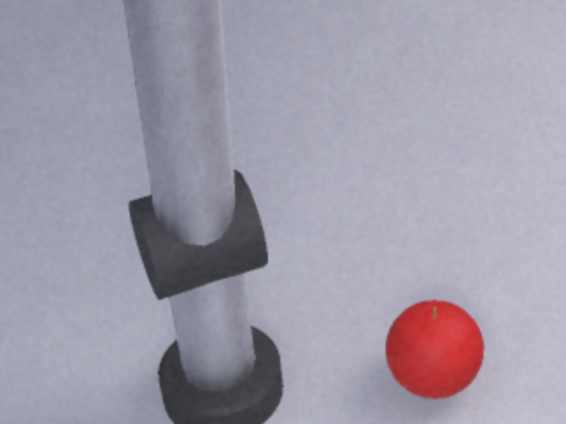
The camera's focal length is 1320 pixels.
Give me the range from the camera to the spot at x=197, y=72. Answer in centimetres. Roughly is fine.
Maybe 74 cm.

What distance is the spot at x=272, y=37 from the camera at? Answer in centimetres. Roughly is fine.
Roughly 135 cm from the viewpoint.

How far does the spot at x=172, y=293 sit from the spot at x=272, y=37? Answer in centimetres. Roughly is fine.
Around 52 cm, point to point.

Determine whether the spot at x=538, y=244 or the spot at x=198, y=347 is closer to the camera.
The spot at x=198, y=347, it seems.

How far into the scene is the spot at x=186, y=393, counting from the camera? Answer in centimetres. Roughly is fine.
It's about 97 cm away.

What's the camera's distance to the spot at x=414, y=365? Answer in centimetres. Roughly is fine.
Its depth is about 95 cm.

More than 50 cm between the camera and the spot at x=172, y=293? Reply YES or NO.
YES

